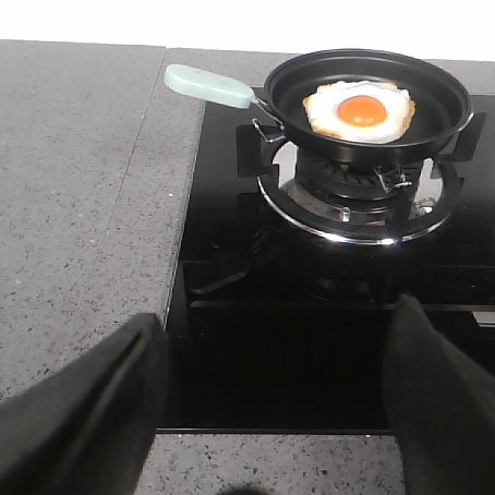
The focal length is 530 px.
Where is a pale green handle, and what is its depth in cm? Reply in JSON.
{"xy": [194, 82], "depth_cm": 37.5}
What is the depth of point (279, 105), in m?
0.440
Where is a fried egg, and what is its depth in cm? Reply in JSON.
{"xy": [366, 111], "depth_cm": 42.8}
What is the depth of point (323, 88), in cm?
46.3
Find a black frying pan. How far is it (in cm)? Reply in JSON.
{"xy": [444, 106], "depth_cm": 45.2}
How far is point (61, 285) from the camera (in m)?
0.386
